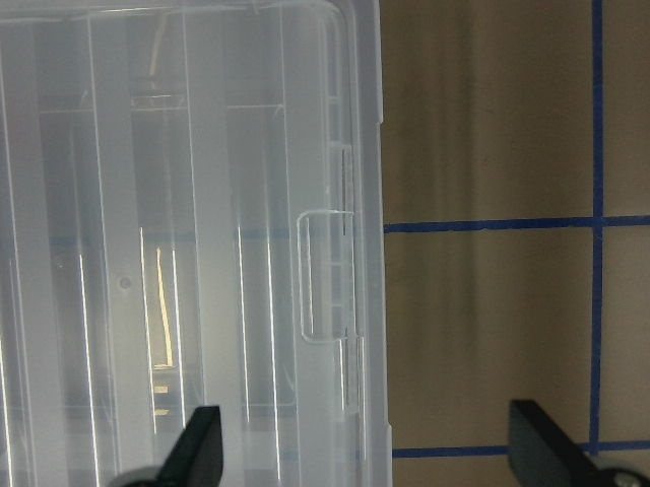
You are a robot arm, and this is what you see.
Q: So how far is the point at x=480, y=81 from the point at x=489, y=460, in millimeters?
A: About 394 mm, straight-line.
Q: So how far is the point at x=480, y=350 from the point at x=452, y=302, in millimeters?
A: About 59 mm, straight-line.
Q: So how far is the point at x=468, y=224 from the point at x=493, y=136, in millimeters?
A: About 91 mm, straight-line.
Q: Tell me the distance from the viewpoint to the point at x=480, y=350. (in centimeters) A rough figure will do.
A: 49 cm, roughly.
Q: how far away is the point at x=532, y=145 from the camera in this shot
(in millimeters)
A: That's 470 mm.
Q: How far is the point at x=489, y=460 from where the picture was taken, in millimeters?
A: The point at x=489, y=460 sits about 503 mm away.
